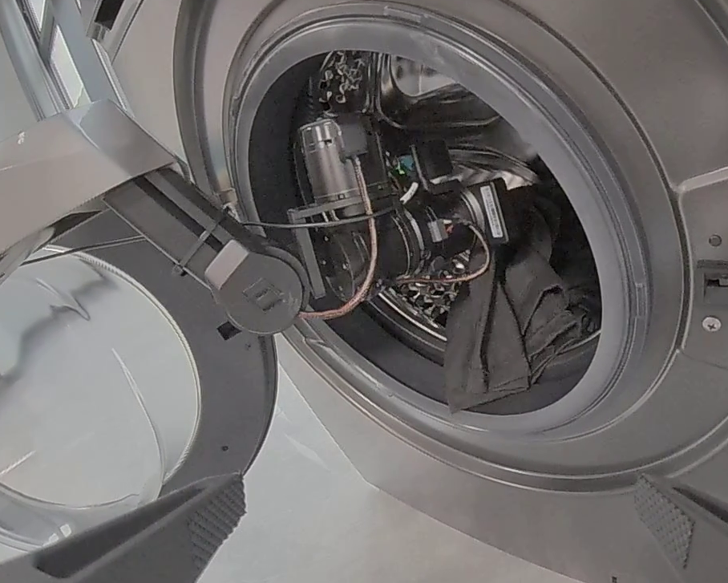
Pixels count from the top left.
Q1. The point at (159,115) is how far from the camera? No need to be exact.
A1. Relative to the camera, the point at (159,115) sits at a depth of 36 cm.

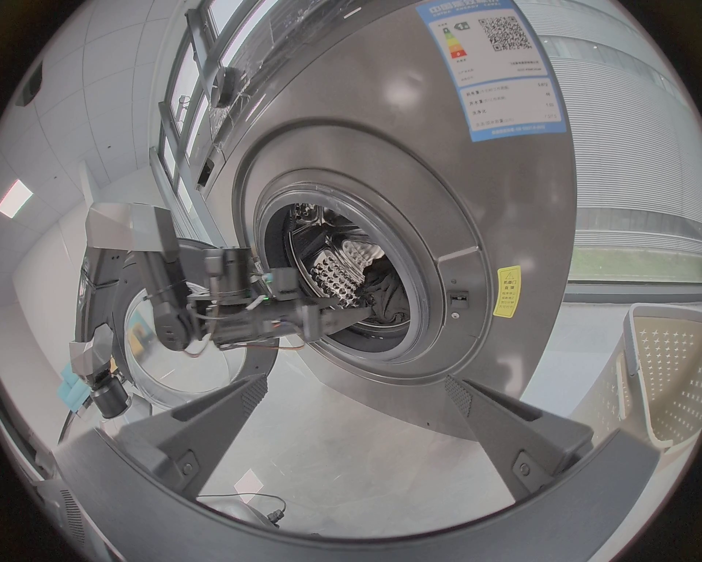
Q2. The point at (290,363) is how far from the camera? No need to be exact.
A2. Relative to the camera, the point at (290,363) sits at a depth of 83 cm.

